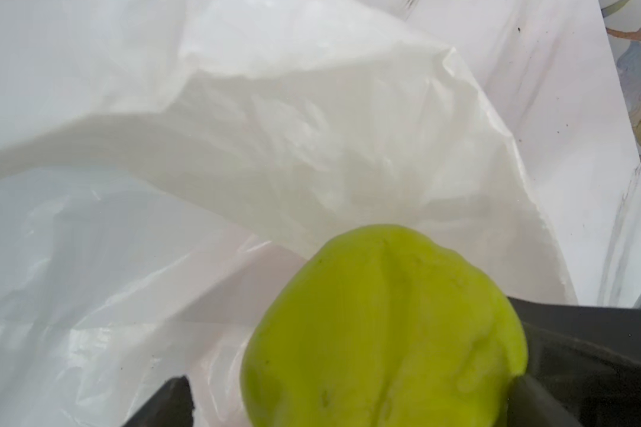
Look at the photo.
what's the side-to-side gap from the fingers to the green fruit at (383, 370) Right by 0.8cm.
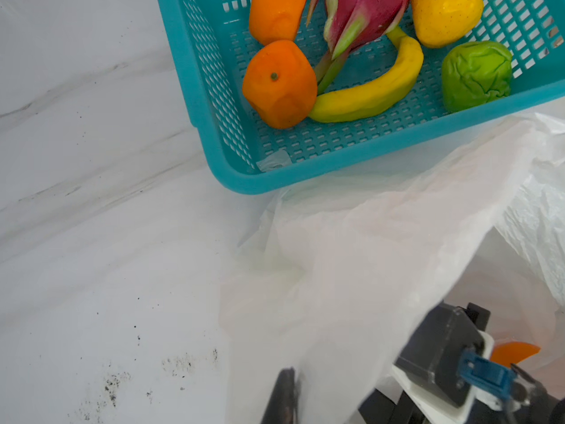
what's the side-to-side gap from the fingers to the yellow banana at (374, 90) Right by 8.1cm.
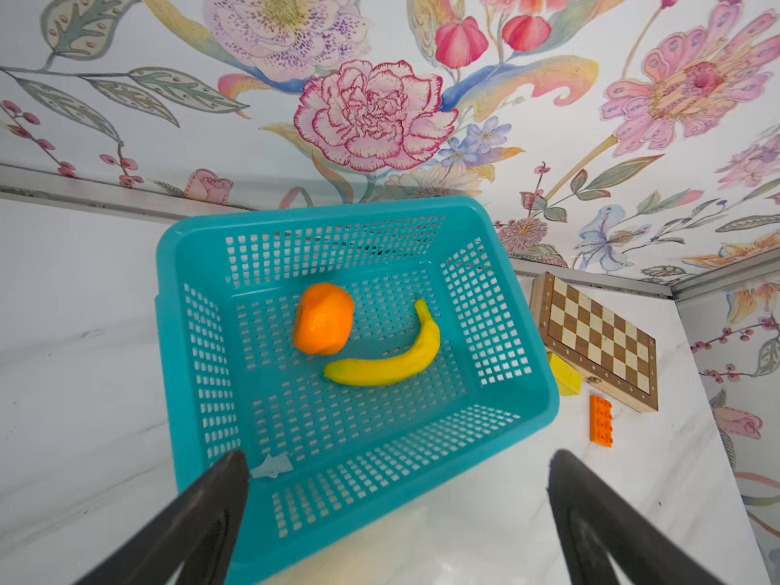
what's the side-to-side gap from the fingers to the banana Left by 1.0cm.
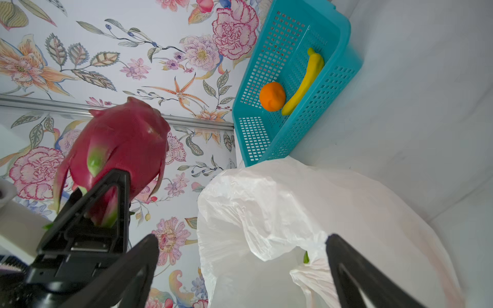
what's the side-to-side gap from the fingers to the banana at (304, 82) Right by 14.9cm.
